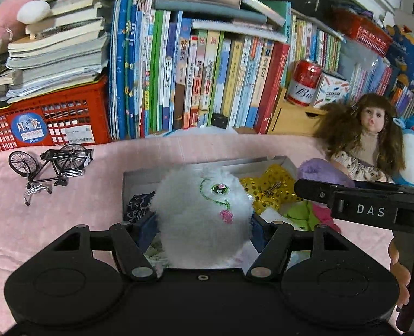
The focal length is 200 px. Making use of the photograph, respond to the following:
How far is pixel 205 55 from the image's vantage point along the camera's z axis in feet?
1.18

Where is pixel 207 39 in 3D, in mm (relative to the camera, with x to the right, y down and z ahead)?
(3, -247, 331)

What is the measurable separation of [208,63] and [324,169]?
0.992 ft

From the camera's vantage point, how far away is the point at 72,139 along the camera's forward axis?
0.35 m

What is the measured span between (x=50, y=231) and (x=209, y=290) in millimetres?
294

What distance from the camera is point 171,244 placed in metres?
0.12

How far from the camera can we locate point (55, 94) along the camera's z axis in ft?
0.86

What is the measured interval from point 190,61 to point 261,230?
1.144 ft

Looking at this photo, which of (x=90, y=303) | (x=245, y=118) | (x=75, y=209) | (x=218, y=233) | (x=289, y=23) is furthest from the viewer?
(x=245, y=118)

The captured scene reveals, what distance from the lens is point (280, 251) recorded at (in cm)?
7.3

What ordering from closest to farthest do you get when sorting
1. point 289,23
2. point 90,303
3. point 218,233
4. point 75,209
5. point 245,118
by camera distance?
point 90,303 < point 218,233 < point 75,209 < point 289,23 < point 245,118

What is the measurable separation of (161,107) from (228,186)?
31.5 centimetres

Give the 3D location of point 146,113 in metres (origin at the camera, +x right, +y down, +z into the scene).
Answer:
(-0.125, -0.111, 0.395)

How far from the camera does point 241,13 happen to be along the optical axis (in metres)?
0.30

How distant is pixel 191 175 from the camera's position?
15.0 cm

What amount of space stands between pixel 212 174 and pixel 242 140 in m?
0.32

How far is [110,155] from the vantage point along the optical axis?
352 millimetres

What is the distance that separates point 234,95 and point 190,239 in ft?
1.29

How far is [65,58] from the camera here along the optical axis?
0.753 feet

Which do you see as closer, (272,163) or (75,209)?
(75,209)

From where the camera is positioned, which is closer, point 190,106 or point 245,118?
point 190,106

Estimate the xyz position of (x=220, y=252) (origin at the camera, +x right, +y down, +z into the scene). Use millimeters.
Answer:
(9, 53, 118)
